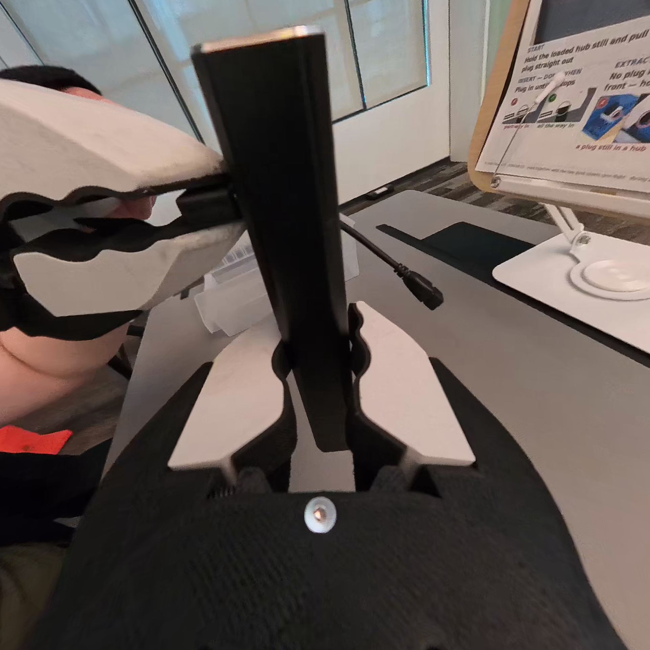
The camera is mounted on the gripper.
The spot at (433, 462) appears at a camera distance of 6.2cm.
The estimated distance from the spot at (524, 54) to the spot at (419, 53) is 329.8cm.
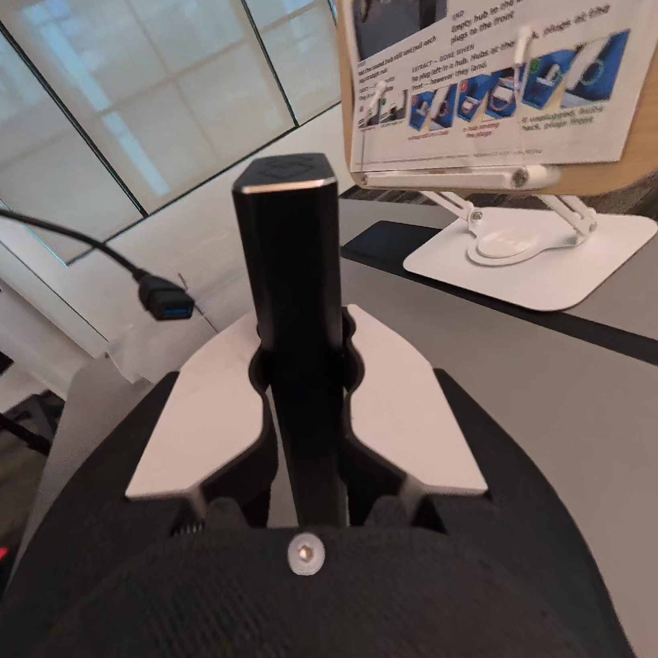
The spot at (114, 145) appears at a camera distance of 230.1cm.
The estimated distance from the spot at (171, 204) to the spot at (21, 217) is 252.5cm.
